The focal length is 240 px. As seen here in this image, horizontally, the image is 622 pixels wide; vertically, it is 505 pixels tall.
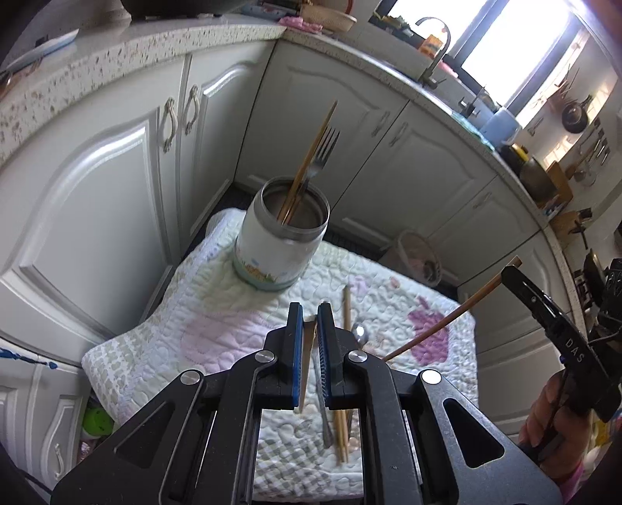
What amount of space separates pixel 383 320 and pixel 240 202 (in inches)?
32.90

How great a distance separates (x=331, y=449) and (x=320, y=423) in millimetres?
43

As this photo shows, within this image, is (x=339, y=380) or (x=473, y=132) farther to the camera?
(x=473, y=132)

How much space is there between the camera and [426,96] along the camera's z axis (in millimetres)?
545

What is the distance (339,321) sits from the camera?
13.53 inches

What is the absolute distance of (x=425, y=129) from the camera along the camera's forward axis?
650mm

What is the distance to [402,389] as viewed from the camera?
0.06 meters

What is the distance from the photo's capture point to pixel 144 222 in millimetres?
397

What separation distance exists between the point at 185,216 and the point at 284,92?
1.678 ft

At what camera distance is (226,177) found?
89.8cm

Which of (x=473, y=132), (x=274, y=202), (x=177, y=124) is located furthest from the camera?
(x=473, y=132)

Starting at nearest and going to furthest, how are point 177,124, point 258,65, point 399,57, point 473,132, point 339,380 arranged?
1. point 339,380
2. point 177,124
3. point 258,65
4. point 473,132
5. point 399,57

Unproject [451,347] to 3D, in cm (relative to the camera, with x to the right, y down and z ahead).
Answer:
(29.9, 19.3, 40.5)

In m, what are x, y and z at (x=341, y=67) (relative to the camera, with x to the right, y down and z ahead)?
(0.104, -0.566, 0.556)

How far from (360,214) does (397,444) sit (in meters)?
1.03

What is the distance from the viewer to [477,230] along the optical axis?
0.91 metres

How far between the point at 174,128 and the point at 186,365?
0.36 meters

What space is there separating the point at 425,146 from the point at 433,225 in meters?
0.39

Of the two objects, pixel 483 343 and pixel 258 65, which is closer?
pixel 258 65

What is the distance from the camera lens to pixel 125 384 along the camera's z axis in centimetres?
19.7

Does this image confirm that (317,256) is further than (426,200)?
No

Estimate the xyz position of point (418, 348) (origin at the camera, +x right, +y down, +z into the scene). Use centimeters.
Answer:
(19.9, 16.9, 37.3)

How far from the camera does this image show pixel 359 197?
953 mm
